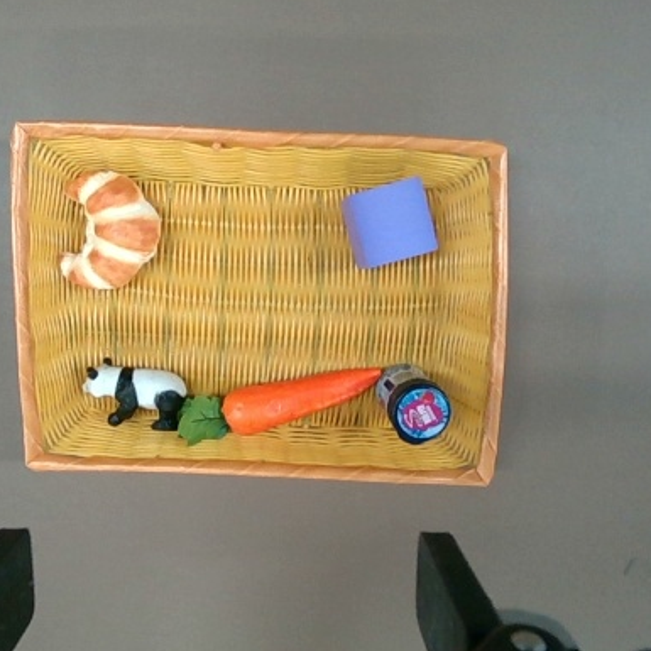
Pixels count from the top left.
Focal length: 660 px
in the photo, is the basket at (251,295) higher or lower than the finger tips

higher

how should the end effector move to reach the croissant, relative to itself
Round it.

0.11 metres left, then 0.11 metres up, then 0.38 metres forward

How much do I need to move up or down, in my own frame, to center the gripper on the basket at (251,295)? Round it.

0.05 metres up

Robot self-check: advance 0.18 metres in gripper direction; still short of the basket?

yes

